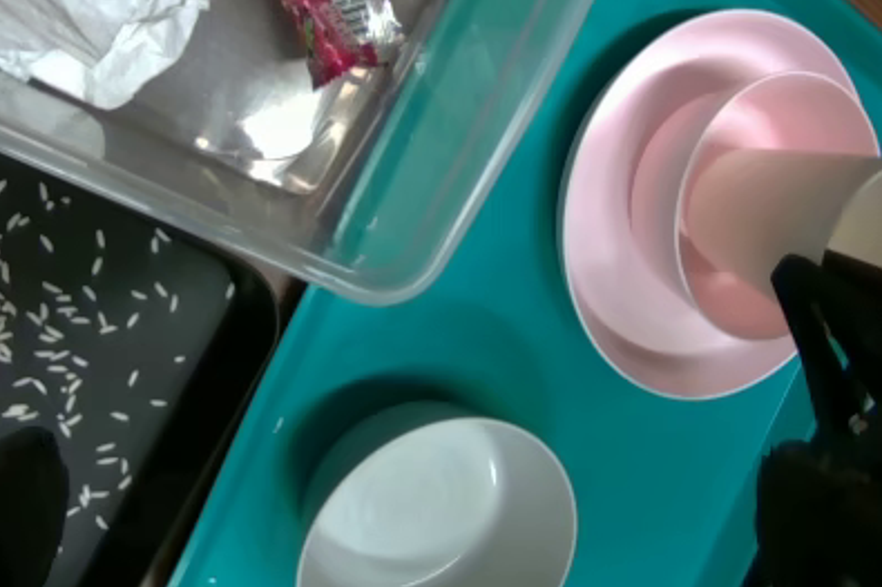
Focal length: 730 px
Identify whether the black tray at (x=197, y=347) is left or right of the gripper in the image.
left
How big is the sideways gap from the hand to the teal tray at (x=481, y=344), and which way, in mm? Number only. Use signs: + is right.
29
In the direction the gripper is pointing, how far off is the black tray at (x=197, y=347), in mm? Number only.
158
How far in front of the end effector tip, along its axis, is the teal tray at (x=481, y=344), in mm? Number only.
199
